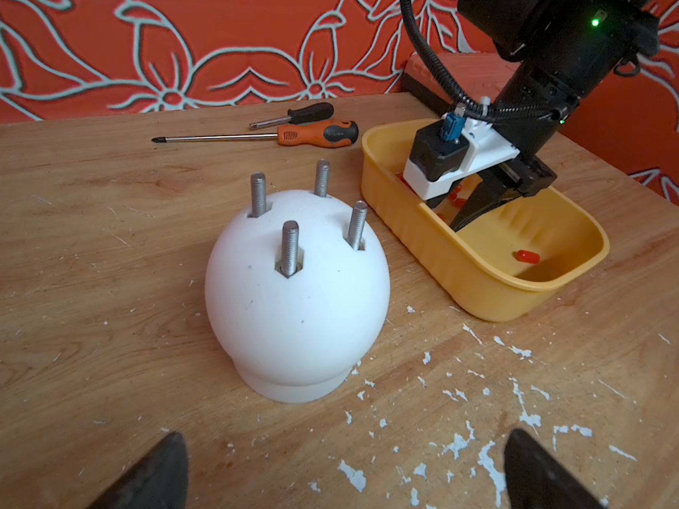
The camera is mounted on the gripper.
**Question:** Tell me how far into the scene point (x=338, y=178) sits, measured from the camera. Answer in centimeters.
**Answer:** 43.0 cm.

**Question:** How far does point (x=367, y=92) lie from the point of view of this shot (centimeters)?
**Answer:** 66.2 cm.

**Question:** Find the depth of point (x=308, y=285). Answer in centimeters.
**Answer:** 17.5 cm.

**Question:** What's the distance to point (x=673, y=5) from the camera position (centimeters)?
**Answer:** 53.7 cm.

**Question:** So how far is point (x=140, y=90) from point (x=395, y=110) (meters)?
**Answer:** 0.391 m.

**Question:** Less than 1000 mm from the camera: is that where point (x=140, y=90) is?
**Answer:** Yes.

